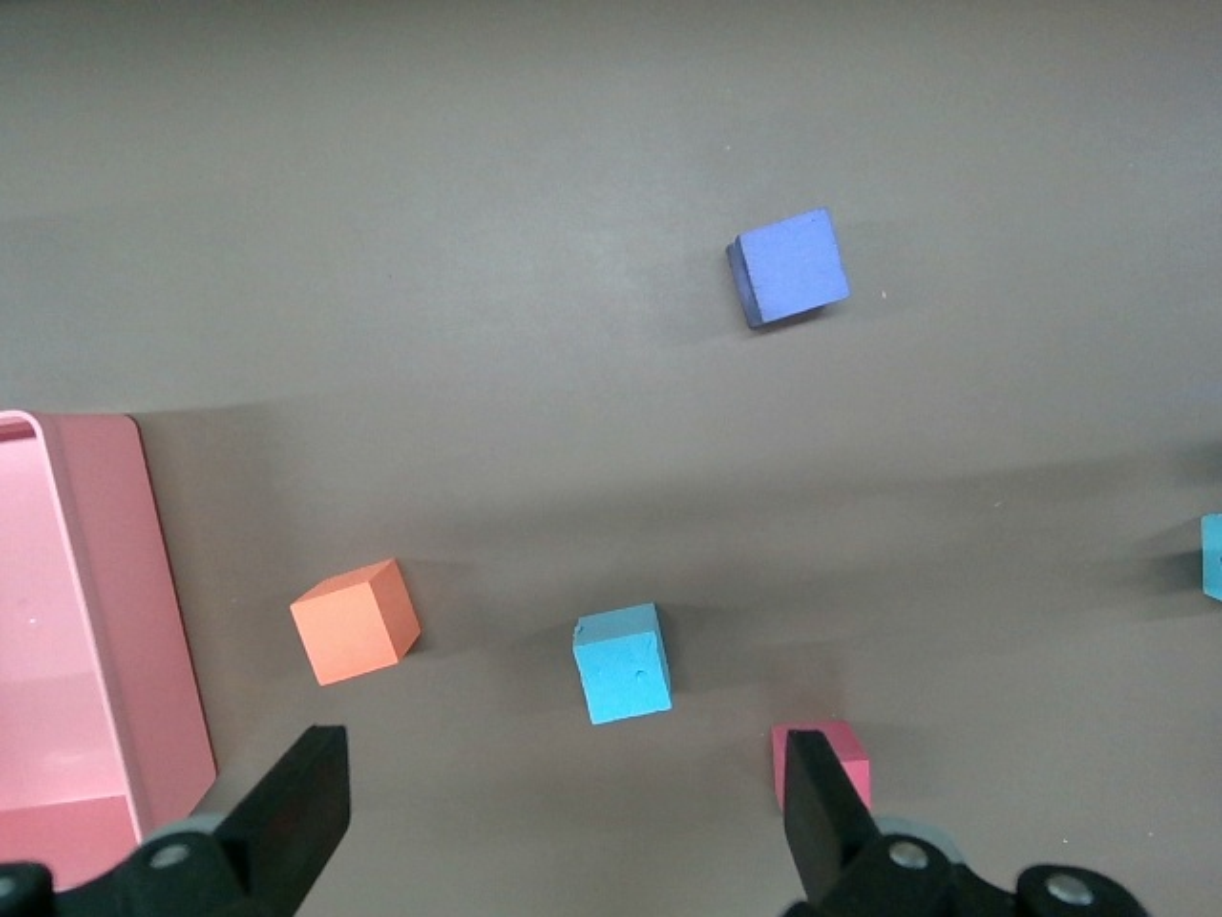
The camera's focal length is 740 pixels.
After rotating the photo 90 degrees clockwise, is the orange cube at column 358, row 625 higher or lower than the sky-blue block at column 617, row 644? higher
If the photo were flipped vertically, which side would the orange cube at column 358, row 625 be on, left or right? left
